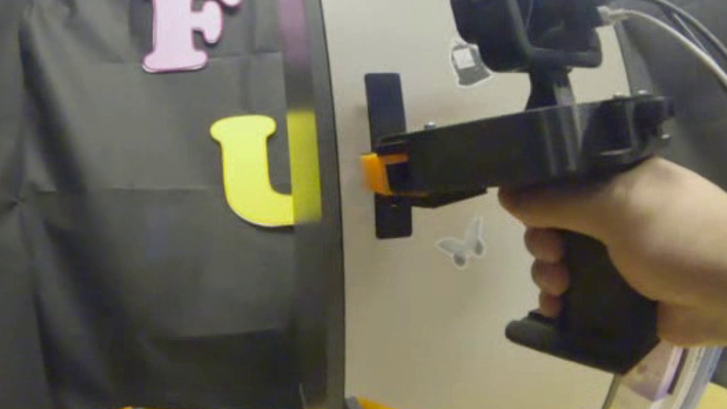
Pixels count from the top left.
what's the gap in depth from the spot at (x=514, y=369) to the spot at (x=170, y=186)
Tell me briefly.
Something like 553 mm.
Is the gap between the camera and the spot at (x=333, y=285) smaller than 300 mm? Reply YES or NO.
NO.
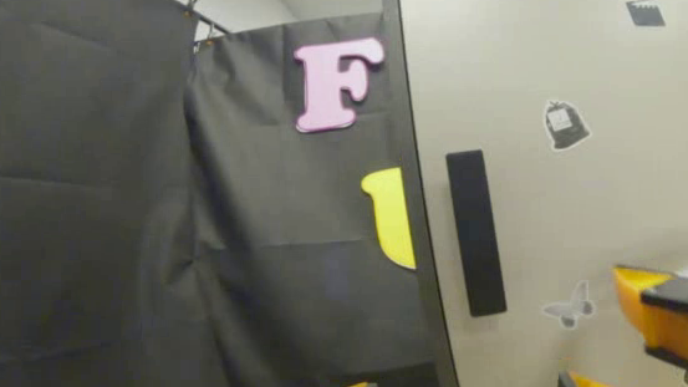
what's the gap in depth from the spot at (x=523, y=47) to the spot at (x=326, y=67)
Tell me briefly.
Something like 961 mm.
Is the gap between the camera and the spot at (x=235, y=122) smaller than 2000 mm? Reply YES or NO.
YES.
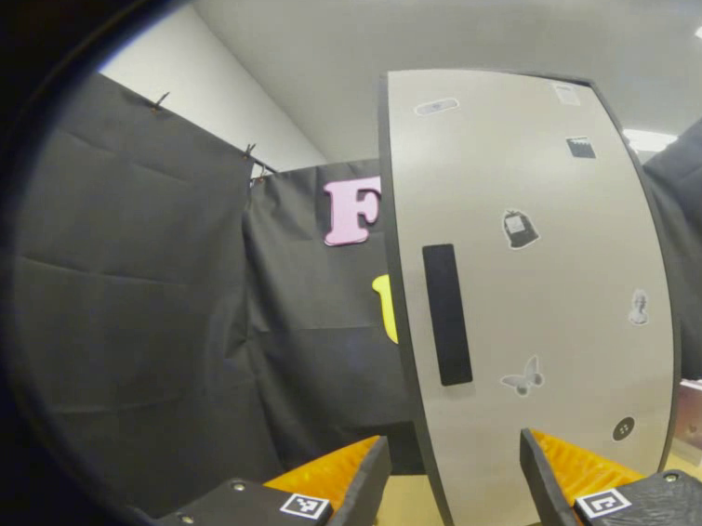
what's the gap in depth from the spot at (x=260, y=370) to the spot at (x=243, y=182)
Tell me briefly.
Something like 282 mm.
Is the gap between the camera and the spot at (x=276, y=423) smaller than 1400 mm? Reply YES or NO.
YES.
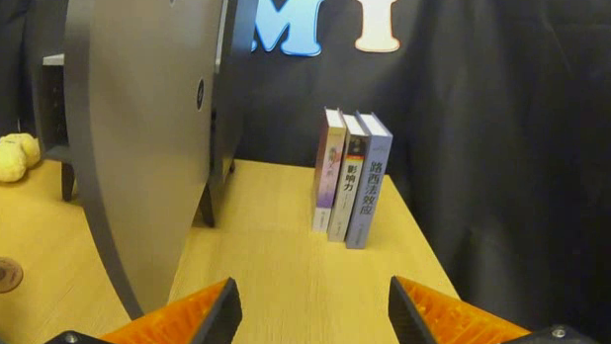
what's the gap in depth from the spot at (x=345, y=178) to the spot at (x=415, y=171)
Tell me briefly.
Something like 509 mm.
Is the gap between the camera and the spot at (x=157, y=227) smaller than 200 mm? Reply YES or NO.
NO.
